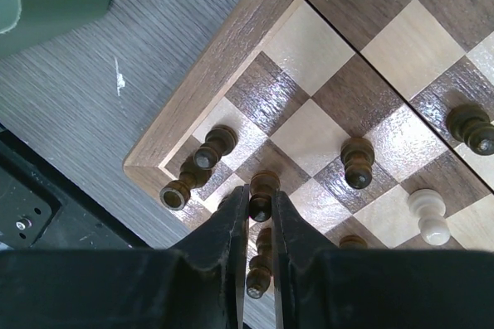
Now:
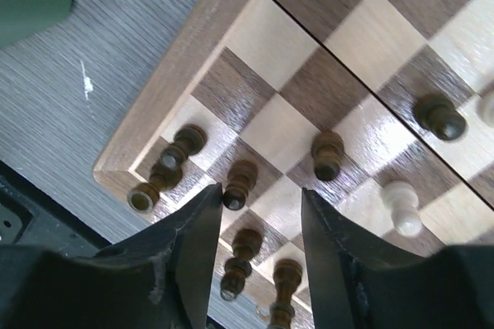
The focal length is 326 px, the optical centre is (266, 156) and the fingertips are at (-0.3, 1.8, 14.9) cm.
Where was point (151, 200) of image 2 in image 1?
[183, 197]
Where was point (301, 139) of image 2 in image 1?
[331, 144]
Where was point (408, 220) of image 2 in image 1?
[436, 228]
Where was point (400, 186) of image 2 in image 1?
[428, 195]
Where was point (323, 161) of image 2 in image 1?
[355, 168]
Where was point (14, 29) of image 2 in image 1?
[52, 25]
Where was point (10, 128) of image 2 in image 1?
[43, 119]
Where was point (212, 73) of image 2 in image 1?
[247, 76]
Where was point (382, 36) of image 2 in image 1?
[420, 45]
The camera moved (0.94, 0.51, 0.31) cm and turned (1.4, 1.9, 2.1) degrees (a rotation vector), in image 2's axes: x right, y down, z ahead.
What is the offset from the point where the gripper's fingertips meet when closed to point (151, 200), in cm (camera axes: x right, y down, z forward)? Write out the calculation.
Match in image 1: (183, 197)
Lens distortion: small
With the camera's turn undone = (183, 197) rotated by (-1.4, -1.9, -2.1) degrees = (173, 209)
Shift in x = 173 - 151 = 22 px
Pixels from centre = 173 - 266 = -93 px
Depth = (focal length * move right - pixels from centre * move ahead) / shift = (326 * 0.94 - (-93) * 0.31) / 22 = (306.44 - (-28.83)) / 22 = 335.27 / 22 = 15.2 cm
Right of the camera = (x - centre x) * depth / focal length = (151 - 266) * 15.2 / 326 = -5.4 cm
Down from the camera = (y - centre y) * depth / focal length = (200 - 156) * 15.2 / 326 = 2.1 cm
From the fingertips = (right, down, depth) - fingertips = (-5.4, 2.1, 15.2) - (-0.3, 1.8, 14.9) = (-5.1, 0.3, 0.3) cm
Between the fingers? no
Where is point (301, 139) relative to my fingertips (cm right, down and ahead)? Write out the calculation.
Match in image 1: (331, 144)
Lens distortion: small
With the camera's turn undone = (331, 144) rotated by (-1.4, -1.9, -2.1) degrees = (319, 150)
Shift in x = 319 - 301 = 18 px
Pixels from centre = 319 - 266 = 53 px
Depth = (focal length * move right - pixels from centre * move ahead) / shift = (326 * 0.94 - 53 * 0.31) / 18 = (306.44 - 16.43) / 18 = 290.01 / 18 = 16.1 cm
Right of the camera = (x - centre x) * depth / focal length = (301 - 266) * 16.1 / 326 = 1.7 cm
Down from the camera = (y - centre y) * depth / focal length = (139 - 156) * 16.1 / 326 = -0.8 cm
From the fingertips = (right, down, depth) - fingertips = (1.7, -0.8, 16.1) - (-0.3, 1.8, 14.9) = (2.0, -2.6, 1.2) cm
Between the fingers? no
